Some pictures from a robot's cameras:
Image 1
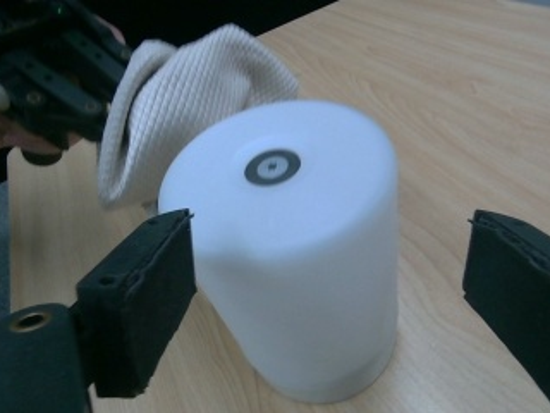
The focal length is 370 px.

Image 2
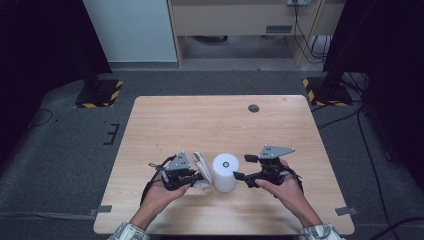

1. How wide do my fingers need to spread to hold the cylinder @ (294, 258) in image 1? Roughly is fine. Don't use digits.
Seven centimetres.
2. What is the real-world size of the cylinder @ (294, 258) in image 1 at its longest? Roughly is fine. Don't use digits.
Fourteen centimetres.
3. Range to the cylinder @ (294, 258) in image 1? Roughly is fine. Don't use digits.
Eleven centimetres.
